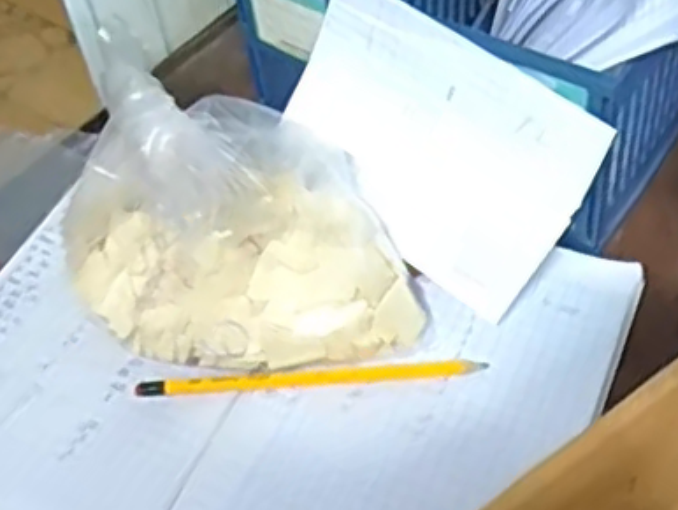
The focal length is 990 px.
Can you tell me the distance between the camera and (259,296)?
20.09 inches

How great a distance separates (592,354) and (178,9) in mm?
419

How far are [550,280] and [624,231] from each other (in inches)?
2.56

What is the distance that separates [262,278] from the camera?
1.677 feet

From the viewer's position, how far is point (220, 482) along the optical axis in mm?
483

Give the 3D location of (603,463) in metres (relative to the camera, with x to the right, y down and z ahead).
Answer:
(0.096, 0.075, 0.355)

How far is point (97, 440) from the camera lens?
0.505m

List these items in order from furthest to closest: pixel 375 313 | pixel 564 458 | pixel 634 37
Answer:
pixel 375 313 → pixel 634 37 → pixel 564 458

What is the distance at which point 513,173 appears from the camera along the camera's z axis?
0.507 meters

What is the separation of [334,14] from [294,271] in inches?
5.66

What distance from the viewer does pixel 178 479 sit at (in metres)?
0.487

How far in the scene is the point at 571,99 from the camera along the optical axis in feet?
1.563

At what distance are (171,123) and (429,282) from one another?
0.571 ft

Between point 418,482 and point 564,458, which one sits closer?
point 564,458

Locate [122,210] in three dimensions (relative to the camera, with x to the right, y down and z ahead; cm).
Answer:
(-12.2, -2.5, 56.3)

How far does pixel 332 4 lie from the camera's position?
1.746ft

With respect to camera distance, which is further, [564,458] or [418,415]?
[418,415]

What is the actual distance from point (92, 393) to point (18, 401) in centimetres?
4.0

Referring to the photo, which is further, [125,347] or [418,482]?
[125,347]

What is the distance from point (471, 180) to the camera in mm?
523

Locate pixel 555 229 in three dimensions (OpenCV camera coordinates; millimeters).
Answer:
(112, -13, 505)

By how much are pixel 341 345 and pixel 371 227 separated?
0.063 metres

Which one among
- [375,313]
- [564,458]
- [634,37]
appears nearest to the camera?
[564,458]
